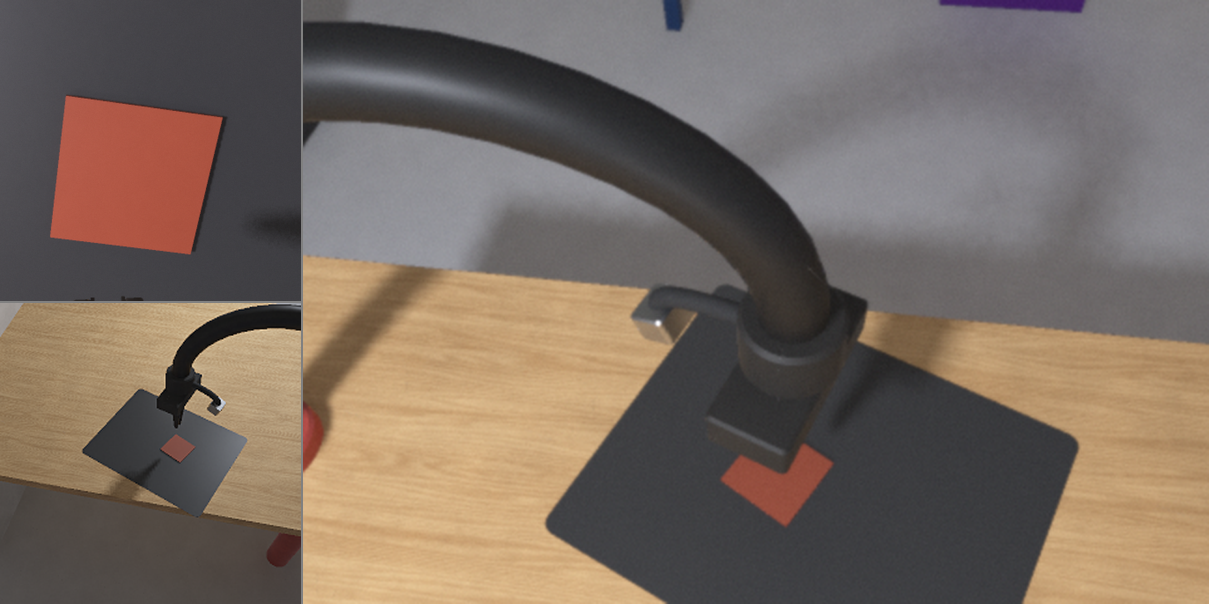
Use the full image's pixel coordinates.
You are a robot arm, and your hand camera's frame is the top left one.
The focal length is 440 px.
Camera distance of the tile located at [132, 174]? Tell me briefly.

About 19.9cm.

Estimate how far from the lens the point at [296, 194] is. Tell me briefly.

About 21.4cm from the camera.

Depth to the point at [183, 107], please. Answer in a sentence.

Its depth is about 19.5cm.

Does the point at [209, 209] lie farther from the camera than the point at [56, 61]? Yes or no?

yes

Please report the distance between the lens and the point at [198, 16]. Answer in a sentence.

It's 18.4cm away.

How far does the point at [255, 98] lie from the point of view of this shot? Tell me briefly.

19.7cm from the camera.

